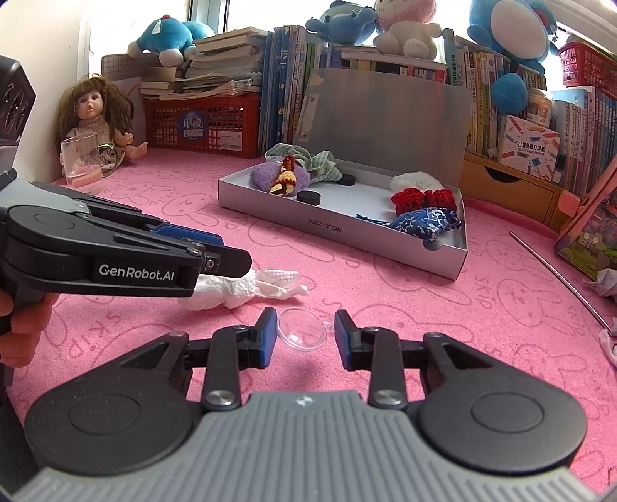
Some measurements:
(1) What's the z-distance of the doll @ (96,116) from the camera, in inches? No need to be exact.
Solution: Close to 18 inches.
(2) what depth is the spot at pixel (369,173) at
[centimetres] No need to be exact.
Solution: It's roughly 48 centimetres from the lens.
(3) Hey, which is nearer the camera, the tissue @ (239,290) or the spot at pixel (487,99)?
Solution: The tissue @ (239,290) sits closer.
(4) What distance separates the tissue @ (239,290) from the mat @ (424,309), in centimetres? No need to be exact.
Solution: Around 15 centimetres, point to point.
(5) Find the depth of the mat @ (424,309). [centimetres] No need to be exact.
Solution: It's 22 centimetres away.
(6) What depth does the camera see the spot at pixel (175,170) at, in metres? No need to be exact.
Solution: Depth: 0.50 metres.
